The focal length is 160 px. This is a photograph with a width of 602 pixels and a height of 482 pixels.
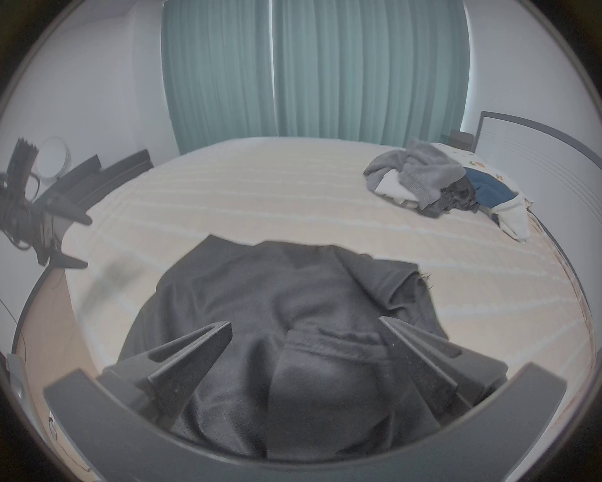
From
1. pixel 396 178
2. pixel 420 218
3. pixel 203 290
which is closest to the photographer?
pixel 203 290

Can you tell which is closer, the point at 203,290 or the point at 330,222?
the point at 203,290

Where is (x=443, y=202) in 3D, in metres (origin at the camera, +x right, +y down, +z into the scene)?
(0.301, -0.083, 0.271)

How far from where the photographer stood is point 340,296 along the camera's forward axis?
14.4 centimetres

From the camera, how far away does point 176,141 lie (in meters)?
1.751

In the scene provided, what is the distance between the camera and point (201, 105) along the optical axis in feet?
4.466

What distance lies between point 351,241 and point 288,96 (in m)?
1.635

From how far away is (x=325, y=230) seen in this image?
253 millimetres

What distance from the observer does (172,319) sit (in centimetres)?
11.5

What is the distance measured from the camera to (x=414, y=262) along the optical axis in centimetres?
19.8

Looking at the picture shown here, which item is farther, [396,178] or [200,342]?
[396,178]

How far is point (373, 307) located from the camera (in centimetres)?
13.8

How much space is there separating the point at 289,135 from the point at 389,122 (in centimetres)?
93.7

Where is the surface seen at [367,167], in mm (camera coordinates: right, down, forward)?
(188, -207, 413)

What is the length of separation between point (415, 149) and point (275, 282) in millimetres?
418

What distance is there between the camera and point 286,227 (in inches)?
10.17

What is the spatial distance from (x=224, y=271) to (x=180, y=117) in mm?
2607

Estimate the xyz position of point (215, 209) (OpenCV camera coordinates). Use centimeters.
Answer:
(-17.7, -6.5, 31.0)

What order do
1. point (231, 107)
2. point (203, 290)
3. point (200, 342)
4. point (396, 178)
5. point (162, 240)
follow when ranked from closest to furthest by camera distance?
point (200, 342)
point (203, 290)
point (162, 240)
point (396, 178)
point (231, 107)

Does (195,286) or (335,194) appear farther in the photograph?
(335,194)

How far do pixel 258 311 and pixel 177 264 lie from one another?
0.447 feet

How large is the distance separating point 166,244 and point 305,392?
29.7cm

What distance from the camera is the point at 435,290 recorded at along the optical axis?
6.41 inches
